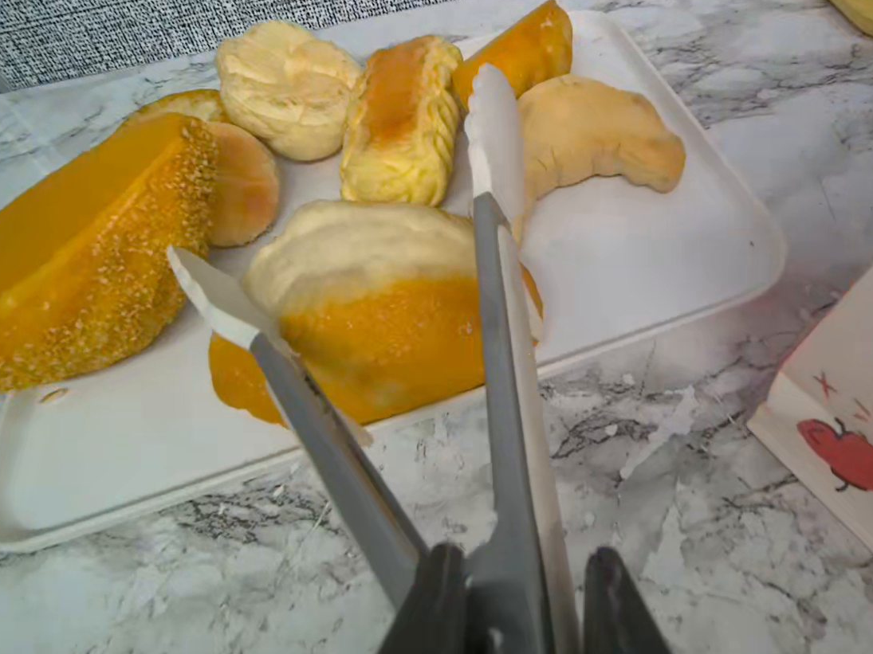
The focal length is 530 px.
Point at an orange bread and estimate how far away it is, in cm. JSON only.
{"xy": [54, 293], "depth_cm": 21.1}
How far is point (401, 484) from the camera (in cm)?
21.4
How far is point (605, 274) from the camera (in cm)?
25.8
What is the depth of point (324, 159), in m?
0.333
